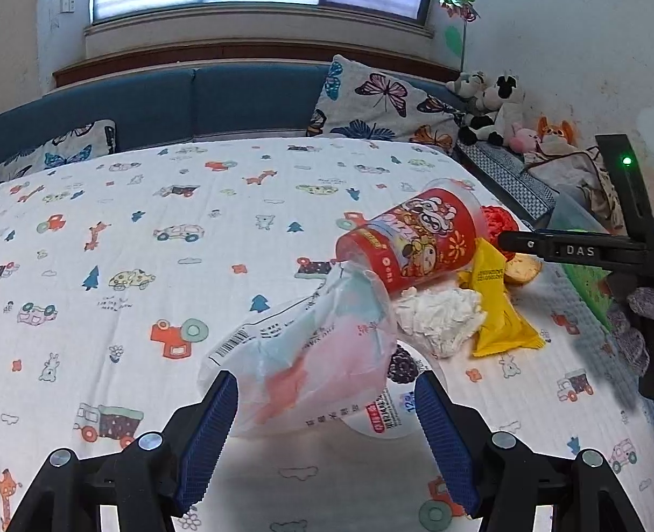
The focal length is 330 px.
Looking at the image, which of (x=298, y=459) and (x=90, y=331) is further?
(x=90, y=331)

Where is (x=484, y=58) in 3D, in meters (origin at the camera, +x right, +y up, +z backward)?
(0.777, 1.049, -1.278)

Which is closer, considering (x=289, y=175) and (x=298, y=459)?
(x=298, y=459)

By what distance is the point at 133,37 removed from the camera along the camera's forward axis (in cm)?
126.8

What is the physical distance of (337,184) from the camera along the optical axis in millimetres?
422

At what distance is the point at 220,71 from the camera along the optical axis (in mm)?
1031

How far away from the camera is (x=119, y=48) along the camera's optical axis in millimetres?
1275

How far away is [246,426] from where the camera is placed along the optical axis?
15.5cm

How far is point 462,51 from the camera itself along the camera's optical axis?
1.358 meters

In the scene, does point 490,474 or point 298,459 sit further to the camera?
point 298,459

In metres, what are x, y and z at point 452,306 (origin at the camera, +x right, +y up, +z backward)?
(0.083, -0.026, -0.208)

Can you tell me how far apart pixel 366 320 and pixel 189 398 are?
123 mm

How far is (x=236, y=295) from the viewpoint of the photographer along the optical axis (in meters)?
0.258

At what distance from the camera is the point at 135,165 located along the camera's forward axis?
42.2 centimetres

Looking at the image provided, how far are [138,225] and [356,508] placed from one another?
0.329 metres

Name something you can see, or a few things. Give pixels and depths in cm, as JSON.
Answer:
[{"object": "tabletop", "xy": [110, 275], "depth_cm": 25.7}]

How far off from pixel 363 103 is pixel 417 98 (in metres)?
0.236

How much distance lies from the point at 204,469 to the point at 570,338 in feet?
1.133
